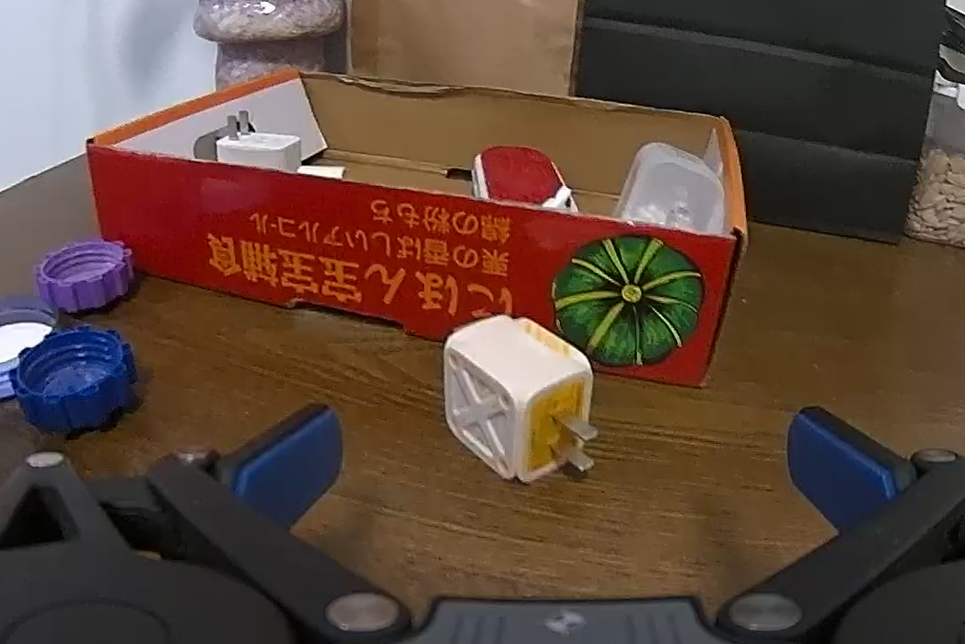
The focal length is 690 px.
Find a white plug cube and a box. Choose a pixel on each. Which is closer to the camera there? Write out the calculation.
White plug cube: at (517, 389), depth: about 20.5 cm
Box: at (399, 243), depth: about 27.5 cm
Comparison: 20.5 < 27.5
Closer to the camera: white plug cube
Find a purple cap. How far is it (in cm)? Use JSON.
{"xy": [82, 276], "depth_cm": 26.5}
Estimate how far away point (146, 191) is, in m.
0.29
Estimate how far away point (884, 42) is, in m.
0.42
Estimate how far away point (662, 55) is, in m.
0.46
